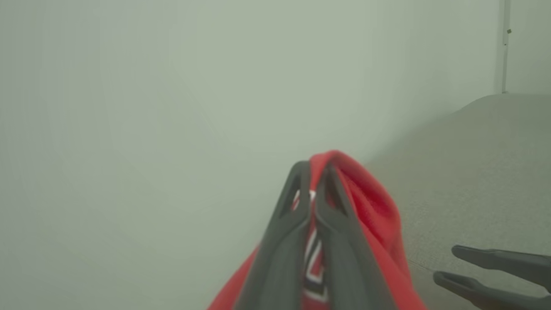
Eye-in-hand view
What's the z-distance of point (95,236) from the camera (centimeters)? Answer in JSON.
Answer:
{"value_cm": 55.3}
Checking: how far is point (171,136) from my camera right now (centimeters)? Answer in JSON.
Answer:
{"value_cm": 59.4}
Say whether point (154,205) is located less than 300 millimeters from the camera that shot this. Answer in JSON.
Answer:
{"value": false}
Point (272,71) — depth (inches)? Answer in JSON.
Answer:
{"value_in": 27.1}
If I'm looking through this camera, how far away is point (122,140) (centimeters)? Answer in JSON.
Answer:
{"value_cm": 54.6}
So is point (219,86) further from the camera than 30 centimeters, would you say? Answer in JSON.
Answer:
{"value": true}
